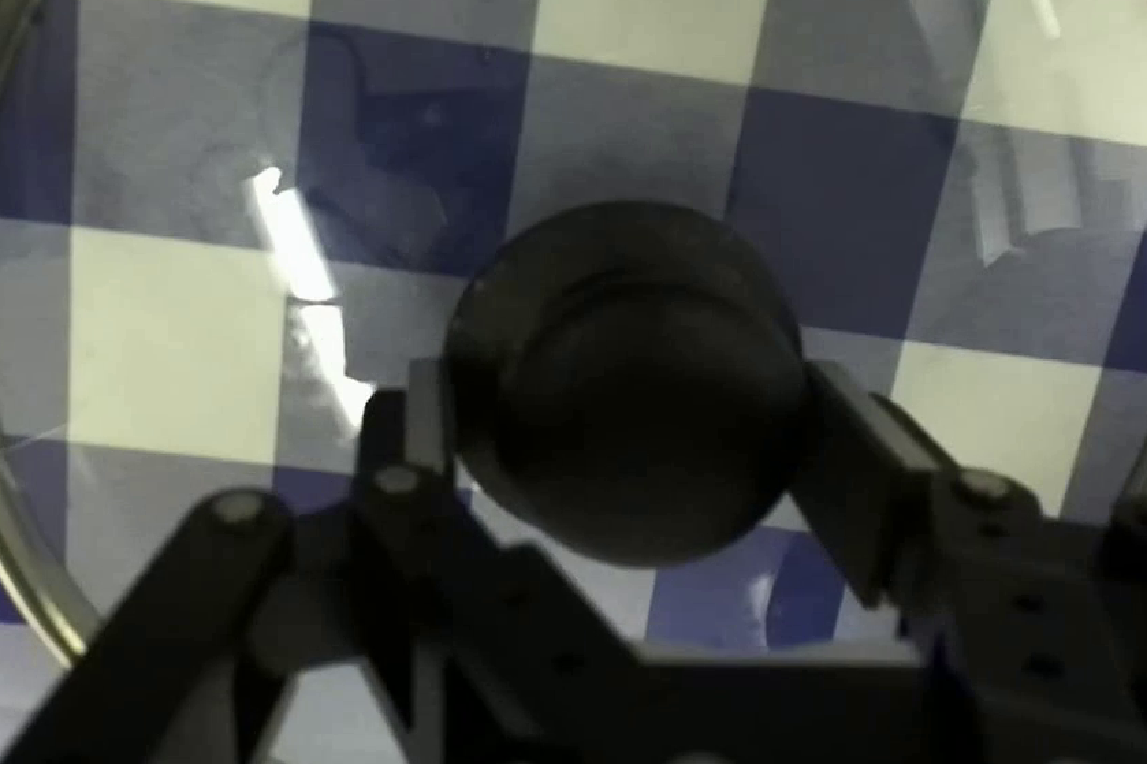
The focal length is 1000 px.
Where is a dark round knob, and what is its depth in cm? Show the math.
Position in the image: (628, 377)
Edge pixels: (605, 206), (651, 565)
Apparent size = √((651 - 605)² + (565 - 206)²) = 362 px
Physical size ≈ 5.9 cm
Depth = focal length × physical size / apparent size = 1000 × 5.9 / 362 = 16.3 cm
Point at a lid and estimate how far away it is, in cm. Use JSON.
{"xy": [391, 32], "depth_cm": 18.4}
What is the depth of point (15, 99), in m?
0.186
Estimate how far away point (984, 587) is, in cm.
9.8
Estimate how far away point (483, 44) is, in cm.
18.5
